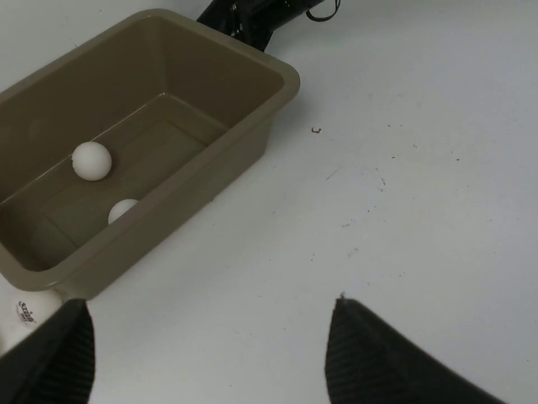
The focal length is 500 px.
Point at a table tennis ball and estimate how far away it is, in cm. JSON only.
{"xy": [91, 159], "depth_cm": 51.7}
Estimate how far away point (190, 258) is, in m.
0.461
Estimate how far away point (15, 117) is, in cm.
49.7
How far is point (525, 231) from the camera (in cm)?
45.5
